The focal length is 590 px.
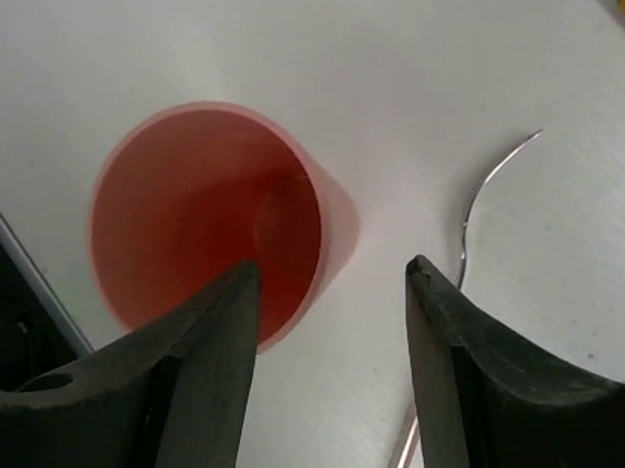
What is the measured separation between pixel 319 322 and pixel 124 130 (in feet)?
0.51

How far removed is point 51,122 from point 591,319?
1.045 feet

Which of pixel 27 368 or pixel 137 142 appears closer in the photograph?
pixel 137 142

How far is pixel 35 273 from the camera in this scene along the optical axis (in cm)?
35.9

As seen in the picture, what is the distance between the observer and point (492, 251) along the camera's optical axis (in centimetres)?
29.4

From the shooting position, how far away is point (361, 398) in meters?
0.31

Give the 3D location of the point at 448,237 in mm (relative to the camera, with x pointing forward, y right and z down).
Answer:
(299, 70, 2)

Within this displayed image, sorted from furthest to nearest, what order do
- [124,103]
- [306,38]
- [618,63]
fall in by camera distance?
1. [124,103]
2. [306,38]
3. [618,63]

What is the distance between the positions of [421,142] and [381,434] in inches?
6.01

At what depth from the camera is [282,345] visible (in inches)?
12.69

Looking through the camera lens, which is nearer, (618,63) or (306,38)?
(618,63)

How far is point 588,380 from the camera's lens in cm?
7.1

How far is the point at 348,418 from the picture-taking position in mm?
315

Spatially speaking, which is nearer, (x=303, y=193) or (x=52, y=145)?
(x=303, y=193)

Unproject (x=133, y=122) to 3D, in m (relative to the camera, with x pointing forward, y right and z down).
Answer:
(0.341, -0.102, -0.064)

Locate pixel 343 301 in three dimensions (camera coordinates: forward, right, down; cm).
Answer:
(31.3, 1.7, 3.5)

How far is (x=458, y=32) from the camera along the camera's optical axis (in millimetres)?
294

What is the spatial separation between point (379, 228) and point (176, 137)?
13.0 centimetres

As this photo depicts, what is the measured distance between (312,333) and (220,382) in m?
0.22

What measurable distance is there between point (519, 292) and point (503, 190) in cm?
5.2

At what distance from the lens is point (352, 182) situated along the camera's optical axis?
310mm

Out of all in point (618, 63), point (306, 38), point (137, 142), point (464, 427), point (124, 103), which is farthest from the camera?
point (124, 103)

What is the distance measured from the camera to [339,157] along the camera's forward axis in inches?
12.28
